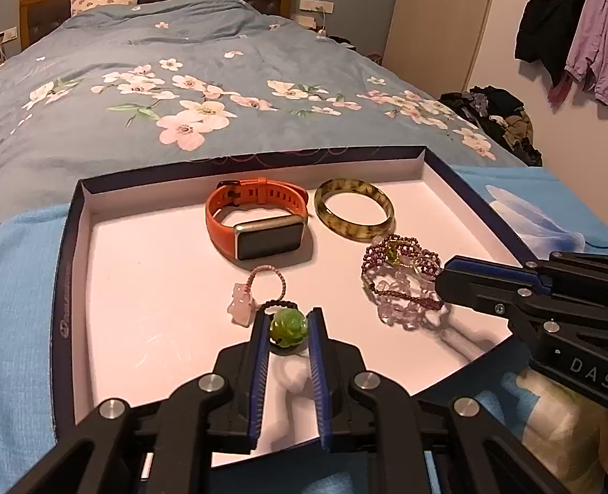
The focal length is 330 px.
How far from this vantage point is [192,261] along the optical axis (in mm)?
189

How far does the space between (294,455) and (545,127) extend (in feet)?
5.906

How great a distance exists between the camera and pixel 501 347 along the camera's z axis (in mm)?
179

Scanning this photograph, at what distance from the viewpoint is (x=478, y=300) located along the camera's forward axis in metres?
0.137

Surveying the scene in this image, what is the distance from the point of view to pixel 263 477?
114 mm

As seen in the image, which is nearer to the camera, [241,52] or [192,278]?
[192,278]

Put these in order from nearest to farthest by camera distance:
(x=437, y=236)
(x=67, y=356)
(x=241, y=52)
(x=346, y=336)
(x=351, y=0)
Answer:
(x=67, y=356), (x=346, y=336), (x=437, y=236), (x=241, y=52), (x=351, y=0)

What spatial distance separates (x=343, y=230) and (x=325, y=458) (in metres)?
0.147

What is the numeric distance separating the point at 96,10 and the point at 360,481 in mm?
2043

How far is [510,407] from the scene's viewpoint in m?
0.148

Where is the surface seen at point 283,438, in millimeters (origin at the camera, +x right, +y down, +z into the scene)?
(-8, 85, 128)

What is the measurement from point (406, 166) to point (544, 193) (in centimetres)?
24.8

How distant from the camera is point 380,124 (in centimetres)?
60.7

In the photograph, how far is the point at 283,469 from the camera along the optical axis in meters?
0.118

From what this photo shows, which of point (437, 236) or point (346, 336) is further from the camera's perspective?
point (437, 236)

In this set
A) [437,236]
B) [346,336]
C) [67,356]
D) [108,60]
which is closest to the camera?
[67,356]

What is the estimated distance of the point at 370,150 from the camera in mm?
269

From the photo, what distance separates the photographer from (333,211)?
0.796 ft

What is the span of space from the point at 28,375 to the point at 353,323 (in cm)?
18.2

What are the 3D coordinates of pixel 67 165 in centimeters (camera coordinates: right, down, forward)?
(-29.5, -10.1, 32.1)

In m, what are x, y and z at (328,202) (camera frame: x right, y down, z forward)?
(0.019, -0.034, 0.251)

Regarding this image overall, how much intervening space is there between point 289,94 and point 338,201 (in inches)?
21.81

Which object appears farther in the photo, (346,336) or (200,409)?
(346,336)
